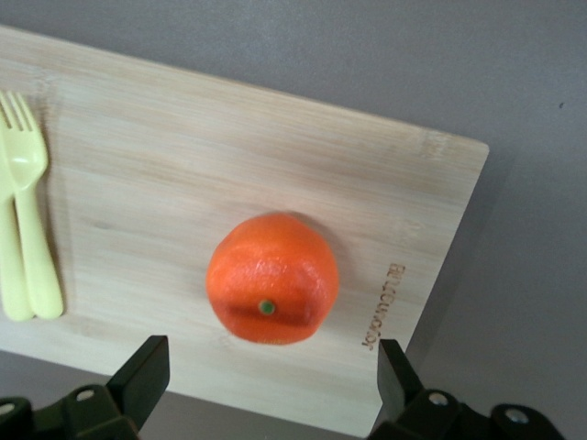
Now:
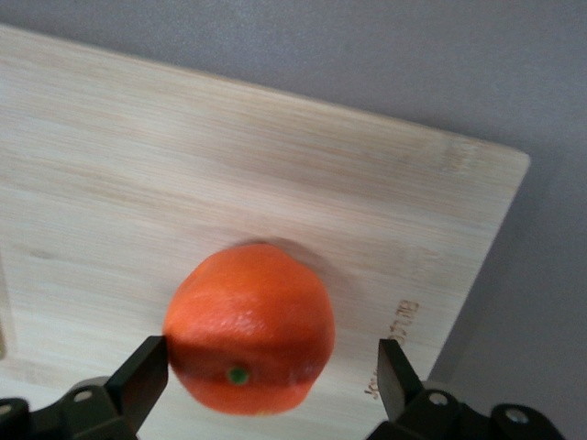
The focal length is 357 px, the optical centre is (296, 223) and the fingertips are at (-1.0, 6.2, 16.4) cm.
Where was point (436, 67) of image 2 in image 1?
[416, 77]
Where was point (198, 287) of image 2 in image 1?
[236, 242]
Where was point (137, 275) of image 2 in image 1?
[178, 243]
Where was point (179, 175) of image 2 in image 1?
[215, 161]
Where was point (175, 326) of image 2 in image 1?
[218, 272]
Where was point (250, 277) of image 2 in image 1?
[276, 234]
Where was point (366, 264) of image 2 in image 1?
[362, 233]
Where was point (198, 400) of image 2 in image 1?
[232, 332]
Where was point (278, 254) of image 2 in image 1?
[294, 222]
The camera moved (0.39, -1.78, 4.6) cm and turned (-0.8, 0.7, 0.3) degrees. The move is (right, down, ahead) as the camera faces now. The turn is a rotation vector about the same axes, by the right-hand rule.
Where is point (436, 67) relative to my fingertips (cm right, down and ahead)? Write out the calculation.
Same point in image 1: (416, 77)
Lens distortion: small
Without the rotation = (416, 77) rotated by (0.8, -0.7, -0.3) degrees = (411, 71)
Parallax in x = 411 - 436 = -25 px
Pixels from centre = 411 - 296 = 115 px
Depth = (focal length * move right - pixels from centre * move ahead) / parallax = (357 * 0.39 - 115 * 4.6) / (-25) = (139.23 - 529) / (-25) = -389.77 / (-25) = 15.6 cm
Right of the camera = (x - centre x) * depth / focal length = (436 - 296) * 15.6 / 357 = 6.1 cm
Down from the camera = (y - centre y) * depth / focal length = (67 - 223) * 15.6 / 357 = -6.8 cm
From the fingertips = (right, down, depth) - fingertips = (6.1, -6.8, 15.6) - (-1.0, 6.2, 16.4) = (7.1, -13.0, -0.8) cm
Would closing now pinch that exact spot? no
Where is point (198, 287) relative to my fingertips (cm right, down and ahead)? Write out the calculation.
Same point in image 1: (236, 242)
Lens distortion: small
Without the rotation = (236, 242) rotated by (0.8, -0.7, -0.3) degrees = (232, 237)
Parallax in y = 237 - 287 = -50 px
Pixels from centre = 237 - 223 = 14 px
Depth = (focal length * move down - pixels from centre * move ahead) / parallax = (357 * (-1.78) - 14 * 4.6) / (-50) = (-635.46 - 64.4) / (-50) = -699.86 / (-50) = 14.0 cm
Right of the camera = (x - centre x) * depth / focal length = (198 - 296) * 14.0 / 357 = -3.8 cm
Down from the camera = (y - centre y) * depth / focal length = (287 - 223) * 14.0 / 357 = 2.5 cm
From the fingertips = (right, down, depth) - fingertips = (-3.8, 2.5, 14.0) - (-1.0, 6.2, 16.4) = (-2.8, -3.7, -2.4) cm
Would closing now pinch that exact spot? no
